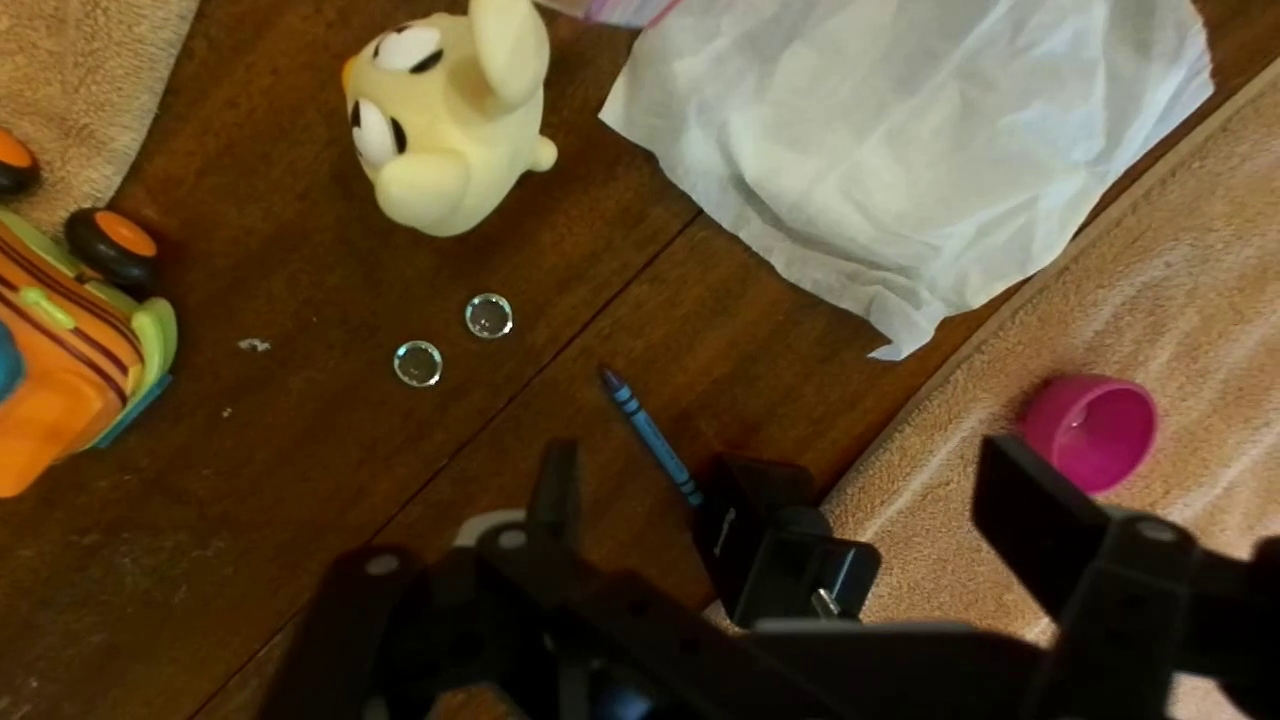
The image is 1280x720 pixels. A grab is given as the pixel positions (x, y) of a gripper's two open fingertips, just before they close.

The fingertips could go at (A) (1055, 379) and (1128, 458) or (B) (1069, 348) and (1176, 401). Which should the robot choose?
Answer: A

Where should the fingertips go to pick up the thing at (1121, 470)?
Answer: [[1047, 496], [1172, 375]]

